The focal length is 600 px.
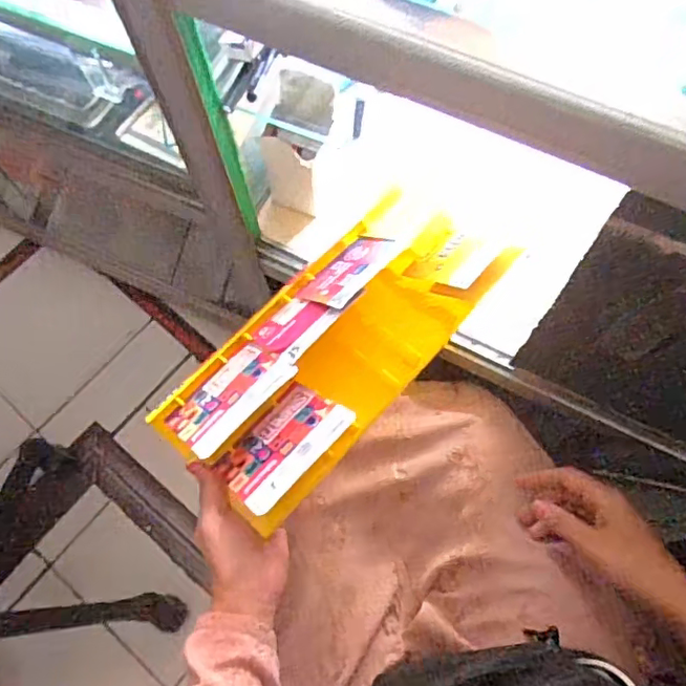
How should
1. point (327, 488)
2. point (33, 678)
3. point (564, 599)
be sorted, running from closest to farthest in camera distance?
1. point (564, 599)
2. point (327, 488)
3. point (33, 678)

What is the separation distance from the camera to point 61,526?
1.093m

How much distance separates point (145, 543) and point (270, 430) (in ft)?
2.498

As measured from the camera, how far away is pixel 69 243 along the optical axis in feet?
4.110

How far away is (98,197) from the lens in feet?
3.952

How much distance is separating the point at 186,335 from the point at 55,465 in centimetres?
34.2

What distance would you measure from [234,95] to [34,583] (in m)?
0.943

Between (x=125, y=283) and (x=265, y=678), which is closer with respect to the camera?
(x=265, y=678)

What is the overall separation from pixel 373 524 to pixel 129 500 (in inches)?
28.88

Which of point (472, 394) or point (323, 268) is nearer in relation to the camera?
point (323, 268)

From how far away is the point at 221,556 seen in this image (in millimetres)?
458

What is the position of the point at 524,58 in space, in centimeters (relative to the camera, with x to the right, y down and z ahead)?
(14.7, -22.9, 48.7)

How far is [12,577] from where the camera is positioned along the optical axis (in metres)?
1.031

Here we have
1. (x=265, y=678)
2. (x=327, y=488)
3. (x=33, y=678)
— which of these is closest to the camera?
(x=265, y=678)

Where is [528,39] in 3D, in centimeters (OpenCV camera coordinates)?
(14.7, -24.1, 48.0)

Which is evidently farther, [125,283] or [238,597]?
[125,283]

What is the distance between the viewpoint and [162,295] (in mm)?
1228

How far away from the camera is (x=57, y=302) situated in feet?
4.097

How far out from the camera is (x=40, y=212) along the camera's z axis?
4.116ft

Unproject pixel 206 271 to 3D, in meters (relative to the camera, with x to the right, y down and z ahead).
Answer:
(-0.269, -0.141, 1.186)

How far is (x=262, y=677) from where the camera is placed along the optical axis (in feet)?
1.421

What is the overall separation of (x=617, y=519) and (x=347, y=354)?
0.253 m

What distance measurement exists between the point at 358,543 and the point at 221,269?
739 mm
